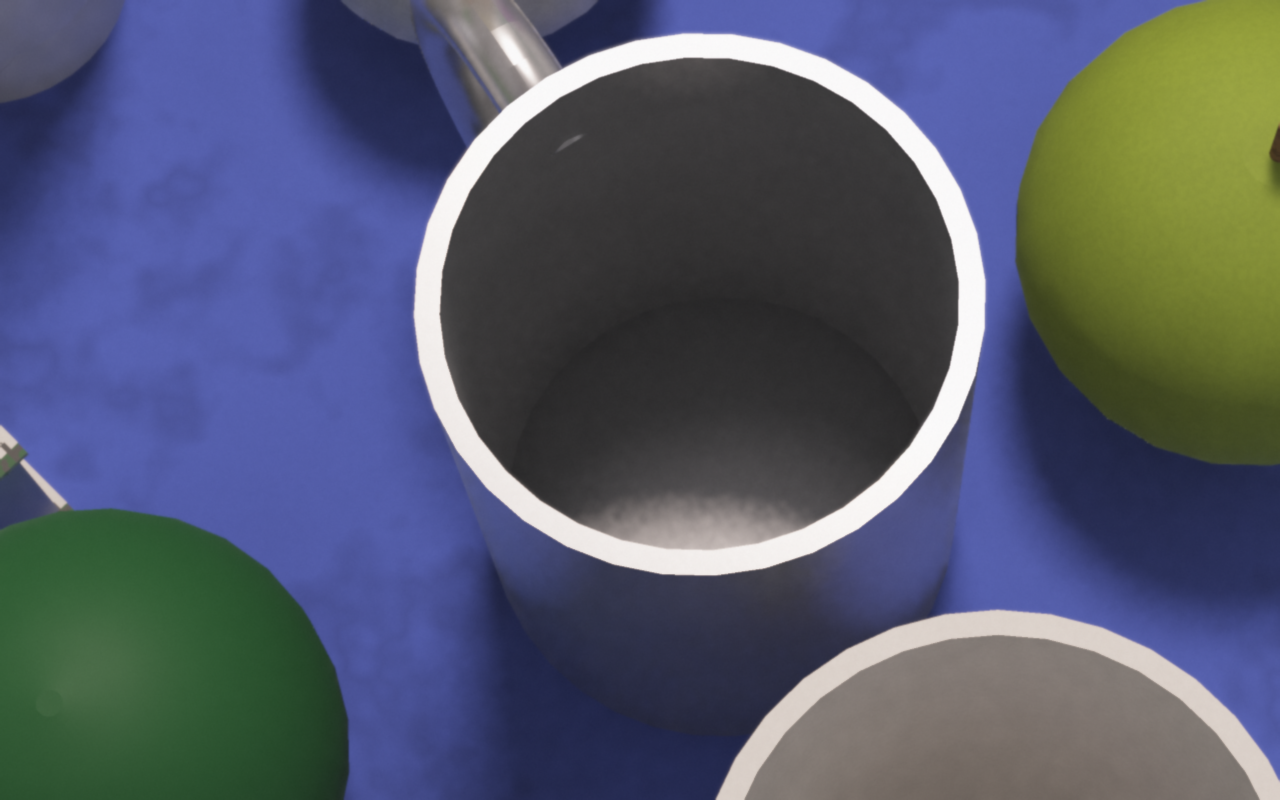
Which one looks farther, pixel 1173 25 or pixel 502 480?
pixel 1173 25

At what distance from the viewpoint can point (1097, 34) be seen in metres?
0.520

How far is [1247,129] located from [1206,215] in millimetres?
13

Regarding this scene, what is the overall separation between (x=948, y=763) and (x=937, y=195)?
8.1 centimetres

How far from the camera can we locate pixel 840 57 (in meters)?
0.521

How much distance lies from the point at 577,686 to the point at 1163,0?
5.48 inches

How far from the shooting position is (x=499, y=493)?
403 mm

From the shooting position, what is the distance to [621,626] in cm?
43.2

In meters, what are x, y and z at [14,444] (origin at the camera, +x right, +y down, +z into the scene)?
(-0.088, 0.006, 0.475)

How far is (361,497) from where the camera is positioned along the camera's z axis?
50.4 centimetres

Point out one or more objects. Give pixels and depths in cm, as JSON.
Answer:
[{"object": "mug", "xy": [695, 356], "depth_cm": 50.4}]

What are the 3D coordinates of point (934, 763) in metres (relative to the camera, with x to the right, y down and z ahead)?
(0.039, 0.048, 0.445)

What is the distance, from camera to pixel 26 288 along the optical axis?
0.517 m

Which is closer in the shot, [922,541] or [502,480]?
[502,480]

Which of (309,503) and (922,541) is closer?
(922,541)

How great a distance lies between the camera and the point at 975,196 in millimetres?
513

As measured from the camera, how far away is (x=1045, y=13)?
0.521 metres

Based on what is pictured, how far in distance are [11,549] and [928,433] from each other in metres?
0.126
